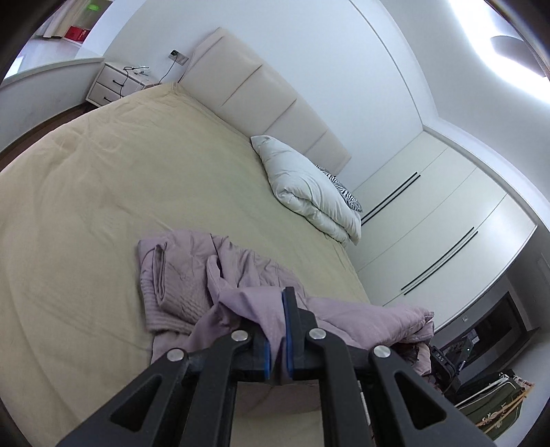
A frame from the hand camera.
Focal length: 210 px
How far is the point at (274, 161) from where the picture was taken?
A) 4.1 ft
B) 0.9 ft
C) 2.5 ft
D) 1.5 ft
A)

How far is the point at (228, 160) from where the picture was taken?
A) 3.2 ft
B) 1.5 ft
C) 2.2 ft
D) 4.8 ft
A)

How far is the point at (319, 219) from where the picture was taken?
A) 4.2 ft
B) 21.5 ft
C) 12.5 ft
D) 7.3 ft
A)

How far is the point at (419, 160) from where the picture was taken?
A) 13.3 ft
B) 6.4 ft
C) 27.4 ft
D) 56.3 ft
B)

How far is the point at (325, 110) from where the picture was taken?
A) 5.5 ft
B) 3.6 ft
A)

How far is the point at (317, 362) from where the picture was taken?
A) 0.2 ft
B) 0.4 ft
A)

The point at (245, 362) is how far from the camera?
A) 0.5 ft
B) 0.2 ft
B)

